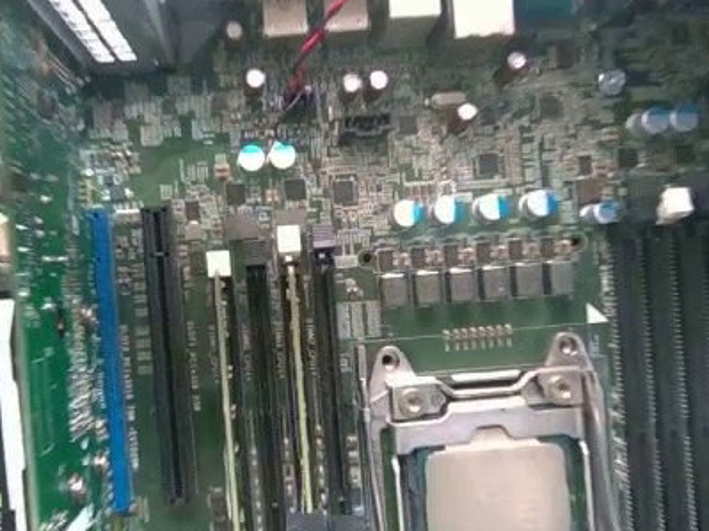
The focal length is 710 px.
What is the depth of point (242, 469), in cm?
21.7
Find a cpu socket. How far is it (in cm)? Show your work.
Pixel: (494, 469)
Endpoints: (371, 495), (613, 475)
Apparent size = sqrt((613 - 371)^2 + (495 - 475)^2) = 243 px
True size: about 7.5 cm
Distance = focal length * true size / apparent size = 710 * 7.5 / 243 = 21.9 cm
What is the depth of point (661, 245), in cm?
21.9
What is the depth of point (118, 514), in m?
0.212
